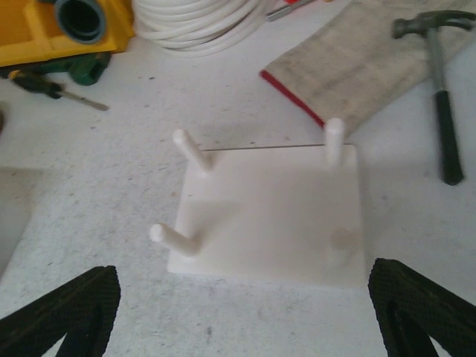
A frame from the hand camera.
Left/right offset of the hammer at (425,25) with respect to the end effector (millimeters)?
171 millimeters right
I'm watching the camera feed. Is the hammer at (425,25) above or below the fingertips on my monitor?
above
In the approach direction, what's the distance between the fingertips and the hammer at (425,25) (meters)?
approx. 0.233 meters
